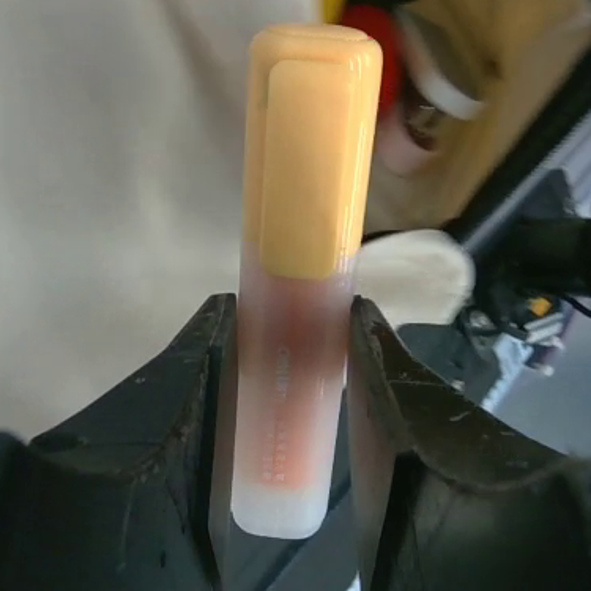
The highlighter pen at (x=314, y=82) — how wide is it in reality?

I'd put it at 0.022 meters.

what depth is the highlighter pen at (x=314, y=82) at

Depth: 0.117 meters.

